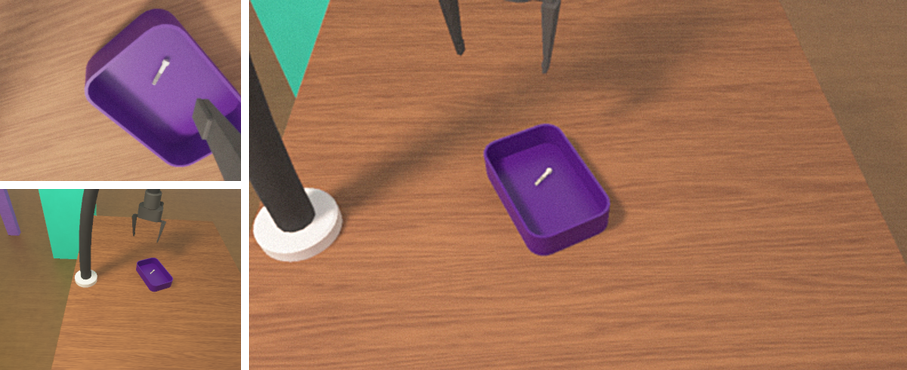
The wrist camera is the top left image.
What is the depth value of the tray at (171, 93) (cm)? 28.4 cm
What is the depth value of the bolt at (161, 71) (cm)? 26.0 cm
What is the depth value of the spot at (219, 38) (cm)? 25.3 cm
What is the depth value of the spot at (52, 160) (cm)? 33.7 cm
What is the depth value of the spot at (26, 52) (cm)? 24.6 cm
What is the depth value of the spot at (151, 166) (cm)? 35.7 cm
